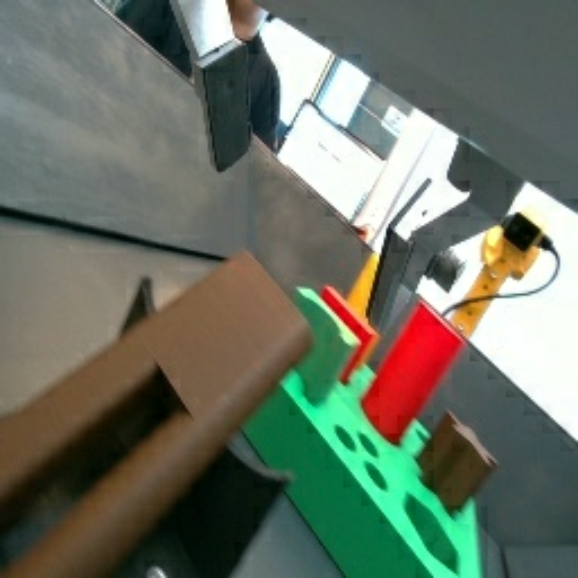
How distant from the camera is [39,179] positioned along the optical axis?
0.32 metres

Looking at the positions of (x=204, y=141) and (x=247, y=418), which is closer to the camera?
(x=247, y=418)

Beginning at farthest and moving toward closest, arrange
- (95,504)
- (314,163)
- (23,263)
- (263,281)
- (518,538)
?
1. (314,163)
2. (518,538)
3. (23,263)
4. (263,281)
5. (95,504)

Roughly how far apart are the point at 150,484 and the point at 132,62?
42.7 cm

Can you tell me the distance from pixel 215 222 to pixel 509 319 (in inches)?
27.81

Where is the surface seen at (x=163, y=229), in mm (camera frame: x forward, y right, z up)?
(455, -153, 58)

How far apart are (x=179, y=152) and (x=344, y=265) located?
29.6cm

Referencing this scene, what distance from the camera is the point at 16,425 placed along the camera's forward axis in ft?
0.46

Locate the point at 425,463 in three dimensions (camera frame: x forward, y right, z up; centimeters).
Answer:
(34.2, 14.0, -12.9)

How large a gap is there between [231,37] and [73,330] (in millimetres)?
202

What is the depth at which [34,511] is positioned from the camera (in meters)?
0.15

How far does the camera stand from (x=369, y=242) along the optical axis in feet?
2.08

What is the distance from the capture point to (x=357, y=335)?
14.38 inches

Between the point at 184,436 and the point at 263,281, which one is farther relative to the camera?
the point at 263,281

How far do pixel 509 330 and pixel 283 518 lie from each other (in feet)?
2.55

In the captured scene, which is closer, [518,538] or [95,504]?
[95,504]

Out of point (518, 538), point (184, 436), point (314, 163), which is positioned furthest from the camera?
point (314, 163)

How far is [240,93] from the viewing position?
152 mm

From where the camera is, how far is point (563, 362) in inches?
30.79

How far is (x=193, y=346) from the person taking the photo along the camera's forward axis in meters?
0.17

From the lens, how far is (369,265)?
43.4cm

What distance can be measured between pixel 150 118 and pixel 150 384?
36.6cm

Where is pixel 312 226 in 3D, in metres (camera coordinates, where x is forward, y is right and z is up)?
(0.634, 0.055, 0.083)
